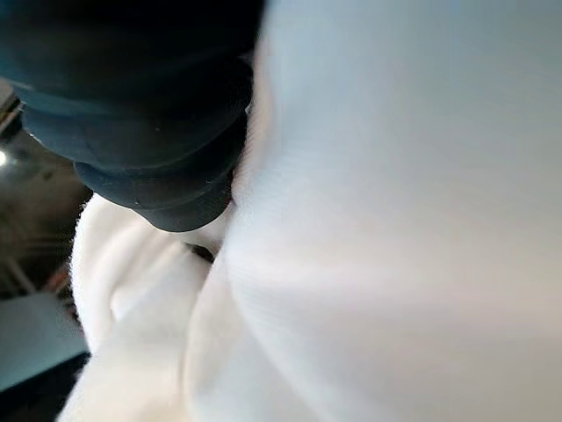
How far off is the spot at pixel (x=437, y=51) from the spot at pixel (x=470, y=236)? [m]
0.041 metres.
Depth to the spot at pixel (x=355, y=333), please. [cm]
7.2 centimetres.
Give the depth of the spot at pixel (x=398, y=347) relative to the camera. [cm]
6.8 centimetres.
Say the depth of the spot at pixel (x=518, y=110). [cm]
6.4 centimetres.
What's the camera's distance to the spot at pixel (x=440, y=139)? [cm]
6.2 centimetres.
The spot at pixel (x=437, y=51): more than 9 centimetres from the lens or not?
No.
